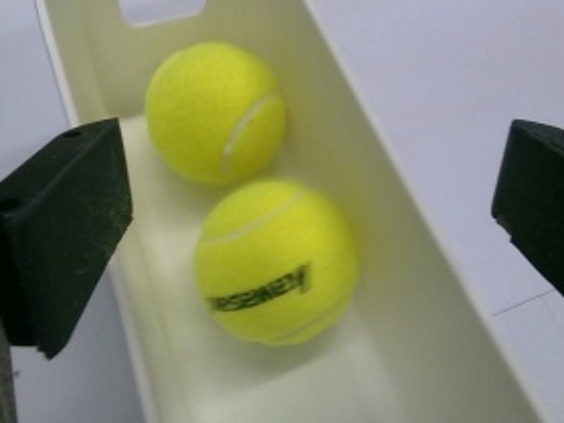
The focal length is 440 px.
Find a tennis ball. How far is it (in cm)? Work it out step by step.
Pixel: (273, 247)
Edges: (238, 189), (311, 336)
Span in pixels = √((311 − 238)² + (336 − 189)²) = 164 px
True span ≈ 6.5 cm
Depth = focal length × true span / span in pixels = 440 × 6.5 / 164 = 17.4 cm
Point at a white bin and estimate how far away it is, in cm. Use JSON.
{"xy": [405, 365], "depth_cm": 17.6}
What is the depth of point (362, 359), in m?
0.202
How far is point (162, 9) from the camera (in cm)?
28.7
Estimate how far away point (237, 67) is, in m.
0.192
